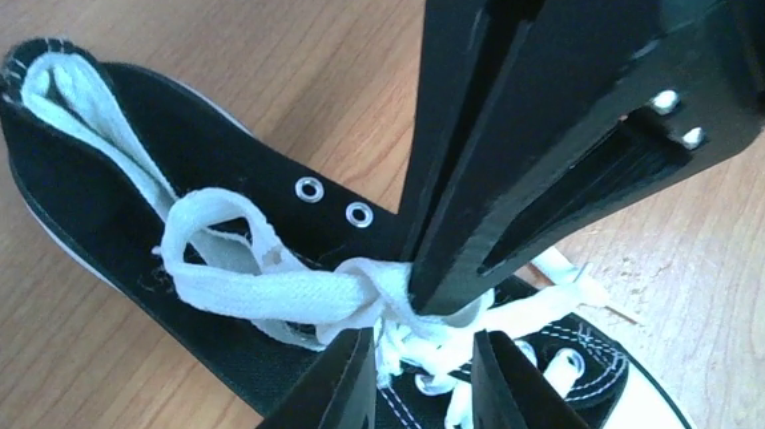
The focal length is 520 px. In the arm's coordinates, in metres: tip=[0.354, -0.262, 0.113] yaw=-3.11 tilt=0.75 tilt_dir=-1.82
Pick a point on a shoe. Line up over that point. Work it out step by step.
Shoe: at (147, 181)
Spot straight below the gripper: (386, 350)
Gap right in the image ≈ -0.066 m
Gap up in the image ≈ 0.045 m
Image right, in the arm's axes = (cos(yaw), sin(yaw)) = (cos(-3.11), sin(-3.11)) = (-1.000, -0.032)
Image up, in the arm's axes = (-sin(yaw), cos(yaw)) = (0.032, -1.000)
Move = gap right × image right + gap up × image up = -0.066 × (-1.000, -0.032) + 0.045 × (0.032, -1.000) = (0.067, -0.043) m
New position = tip + move = (0.354, -0.262) + (0.067, -0.043) = (0.421, -0.305) m
Distance to move = √(0.067² + (-0.043)²) = 0.080 m
Already lined up (within 0.02 m)? 0.080 ≥ 0.02, so no
